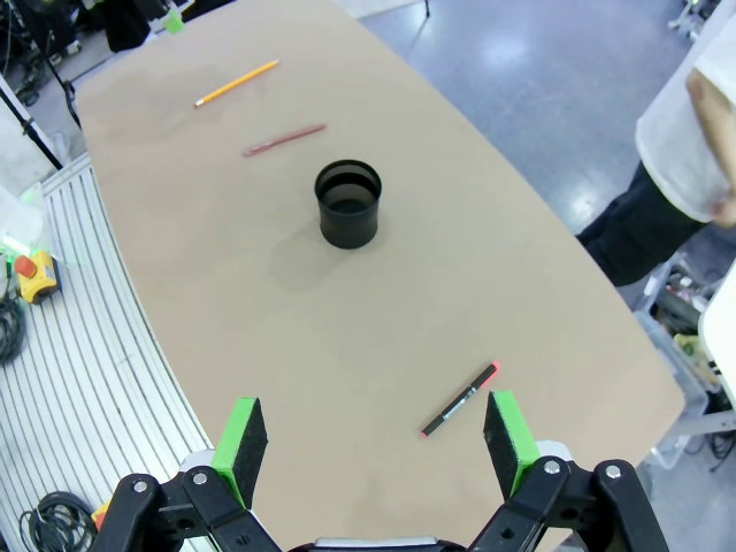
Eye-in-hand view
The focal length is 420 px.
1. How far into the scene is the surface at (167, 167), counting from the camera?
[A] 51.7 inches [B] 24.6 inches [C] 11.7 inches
B
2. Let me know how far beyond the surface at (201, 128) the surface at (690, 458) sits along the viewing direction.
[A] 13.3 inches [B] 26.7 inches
B
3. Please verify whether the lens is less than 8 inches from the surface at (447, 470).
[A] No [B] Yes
A
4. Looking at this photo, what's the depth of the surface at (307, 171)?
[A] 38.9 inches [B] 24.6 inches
B
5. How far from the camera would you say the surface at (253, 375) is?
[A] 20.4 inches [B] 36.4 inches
A
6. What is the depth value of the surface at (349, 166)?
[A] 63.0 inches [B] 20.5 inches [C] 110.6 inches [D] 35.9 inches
B
